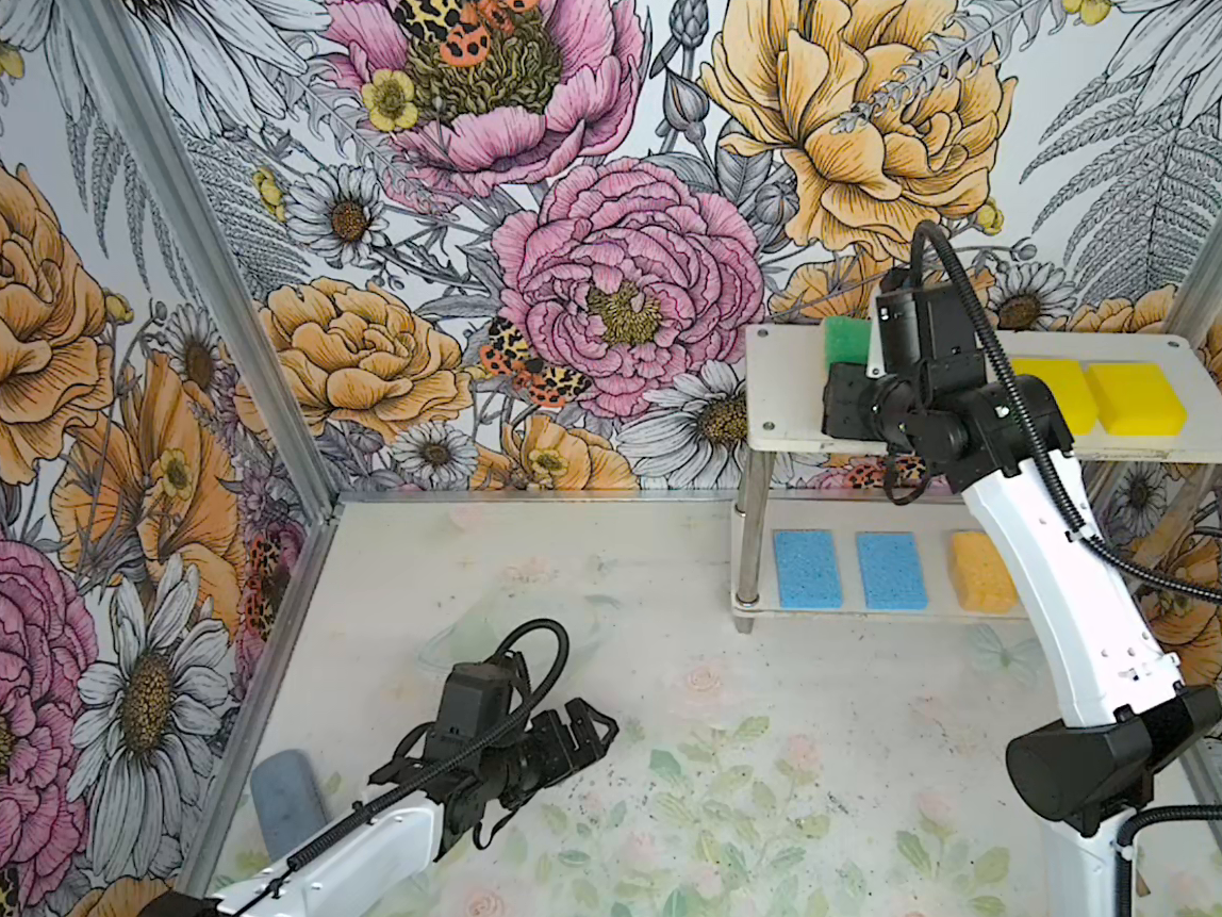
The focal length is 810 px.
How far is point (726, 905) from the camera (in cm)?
85.1
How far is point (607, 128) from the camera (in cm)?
89.0
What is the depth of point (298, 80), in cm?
84.8
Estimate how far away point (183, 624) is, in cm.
93.6
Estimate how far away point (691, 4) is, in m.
0.804
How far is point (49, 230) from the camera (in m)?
0.737
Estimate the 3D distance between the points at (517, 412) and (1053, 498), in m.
0.821
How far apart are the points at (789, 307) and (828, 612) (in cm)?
39.7
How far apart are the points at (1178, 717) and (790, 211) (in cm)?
70.5
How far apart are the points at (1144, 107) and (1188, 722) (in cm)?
72.1
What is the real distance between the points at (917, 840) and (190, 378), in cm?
99.3
